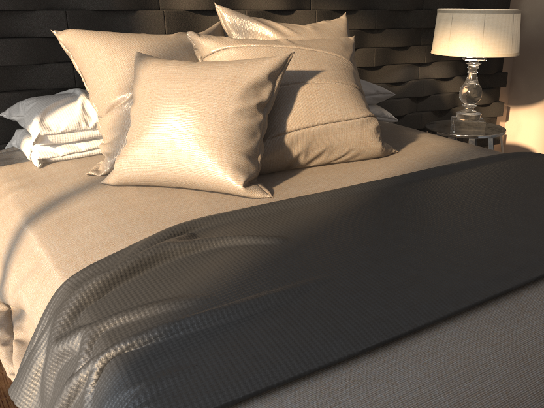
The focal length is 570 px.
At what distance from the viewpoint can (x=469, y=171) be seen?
5.76 feet

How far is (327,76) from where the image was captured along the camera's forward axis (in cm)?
189

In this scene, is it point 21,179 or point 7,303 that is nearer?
point 7,303

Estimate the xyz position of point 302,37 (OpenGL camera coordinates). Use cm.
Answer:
(12, 64, -223)

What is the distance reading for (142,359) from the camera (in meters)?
0.94

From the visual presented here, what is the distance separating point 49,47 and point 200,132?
111cm

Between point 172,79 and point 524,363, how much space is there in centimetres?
121

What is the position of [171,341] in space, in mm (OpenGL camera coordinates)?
(-167, -230, -970)

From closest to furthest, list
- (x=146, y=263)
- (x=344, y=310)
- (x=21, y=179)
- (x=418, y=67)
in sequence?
(x=344, y=310), (x=146, y=263), (x=21, y=179), (x=418, y=67)

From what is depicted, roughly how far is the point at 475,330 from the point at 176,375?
20.5 inches

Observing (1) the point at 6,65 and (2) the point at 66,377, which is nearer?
(2) the point at 66,377

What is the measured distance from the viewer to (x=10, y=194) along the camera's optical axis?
185 cm

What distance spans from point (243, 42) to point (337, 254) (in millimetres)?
981

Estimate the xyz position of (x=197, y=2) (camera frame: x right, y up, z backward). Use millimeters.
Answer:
(-325, 892, -2594)

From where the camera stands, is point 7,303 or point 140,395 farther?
point 7,303

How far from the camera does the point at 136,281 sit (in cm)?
117

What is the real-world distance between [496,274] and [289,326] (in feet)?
1.48

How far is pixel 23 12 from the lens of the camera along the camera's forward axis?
2.29 meters

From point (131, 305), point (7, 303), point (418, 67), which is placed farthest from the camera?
point (418, 67)

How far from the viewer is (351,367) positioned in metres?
0.91

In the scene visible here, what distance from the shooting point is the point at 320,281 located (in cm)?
110

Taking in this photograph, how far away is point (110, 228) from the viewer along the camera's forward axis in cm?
147

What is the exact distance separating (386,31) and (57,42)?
1738mm
